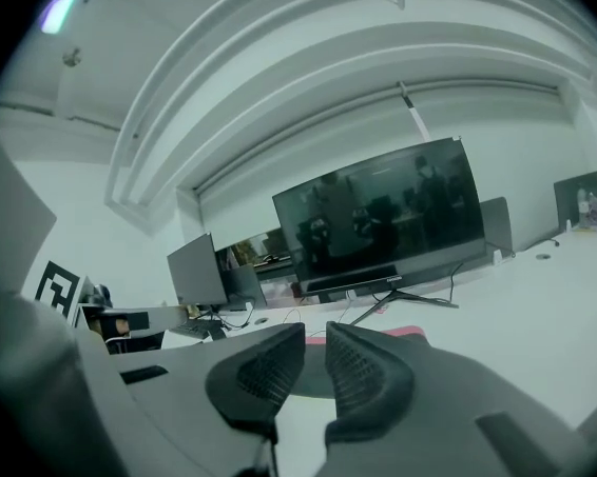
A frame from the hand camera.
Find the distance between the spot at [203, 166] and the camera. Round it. roughly 114 cm
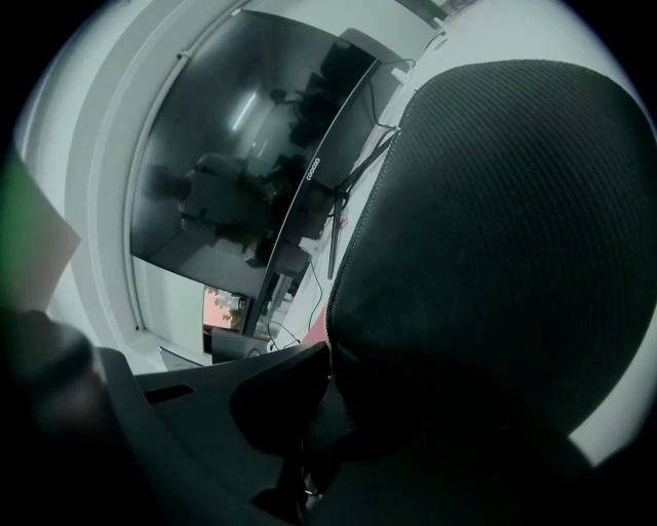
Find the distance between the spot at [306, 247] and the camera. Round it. roughly 45 cm
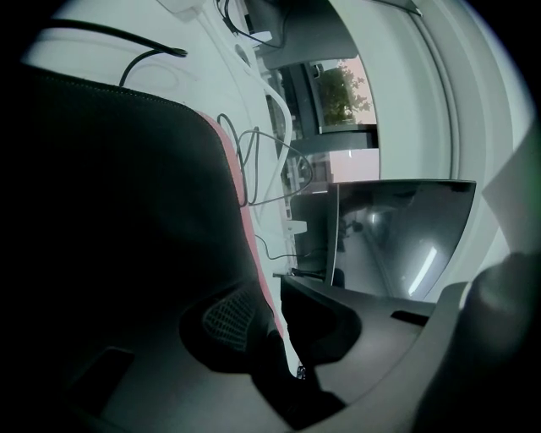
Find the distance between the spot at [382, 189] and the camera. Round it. roughly 16 cm
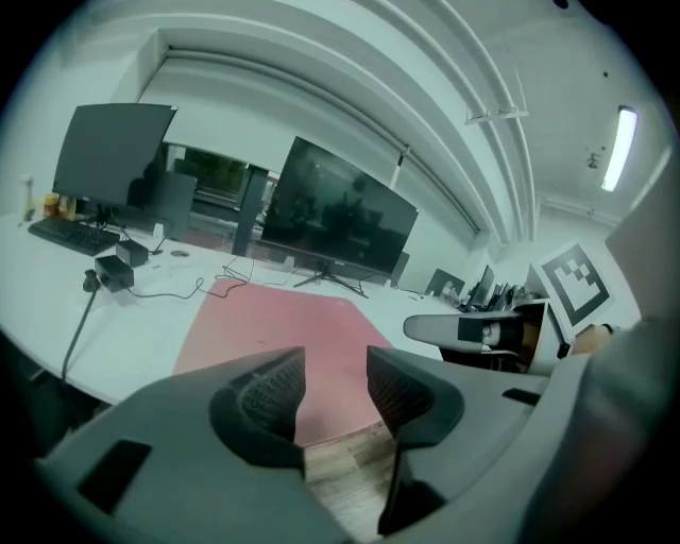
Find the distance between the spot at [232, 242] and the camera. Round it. roughly 86 cm
